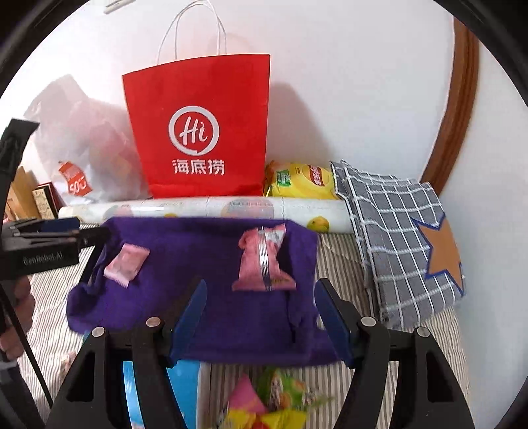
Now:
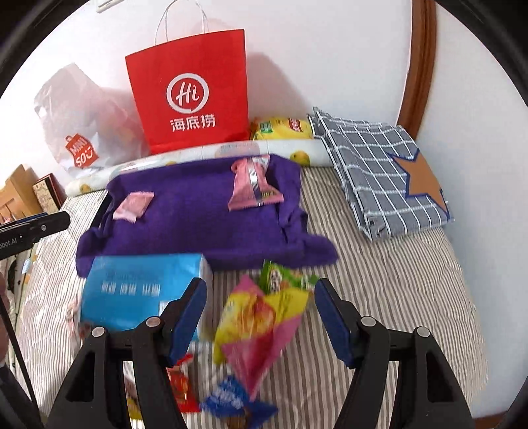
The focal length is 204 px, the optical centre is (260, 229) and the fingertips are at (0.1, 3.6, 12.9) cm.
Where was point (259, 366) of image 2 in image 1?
out of view
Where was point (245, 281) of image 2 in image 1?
[244, 383]
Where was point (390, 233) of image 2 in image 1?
[403, 327]
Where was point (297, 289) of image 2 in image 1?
[298, 409]
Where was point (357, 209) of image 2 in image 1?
[374, 298]
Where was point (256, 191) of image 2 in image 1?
[265, 275]
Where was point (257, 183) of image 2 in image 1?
[268, 267]
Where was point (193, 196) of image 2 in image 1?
[193, 263]
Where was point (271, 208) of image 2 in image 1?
[281, 295]
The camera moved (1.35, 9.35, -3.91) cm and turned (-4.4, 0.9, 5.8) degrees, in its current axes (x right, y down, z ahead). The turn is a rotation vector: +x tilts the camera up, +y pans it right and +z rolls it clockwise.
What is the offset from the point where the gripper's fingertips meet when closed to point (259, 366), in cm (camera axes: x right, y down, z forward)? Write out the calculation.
Same point in image 1: out of view, so can't triangulate
Depth by eye ≈ 13.5 cm
Right of the camera ≈ 0.0 cm
Down from the camera ≈ 10.8 cm
Offset = (right, down, depth) − fingertips = (0.0, 10.8, 13.5) − (0.1, 3.6, 12.9) = (-0.1, 7.2, 0.6) cm
Would closing now pinch that exact spot? no
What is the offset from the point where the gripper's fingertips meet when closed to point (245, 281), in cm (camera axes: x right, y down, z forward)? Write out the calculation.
Same point in image 1: (244, 383)
Lens distortion: too large to triangulate
Depth by eye ≈ 21.0 cm
Right of the camera ≈ -1.6 cm
Down from the camera ≈ 5.5 cm
Offset = (right, down, depth) − fingertips = (-1.6, 5.5, 21.0) − (0.1, 3.6, 12.9) = (-1.7, 1.9, 8.1) cm
Would closing now pinch that exact spot? no
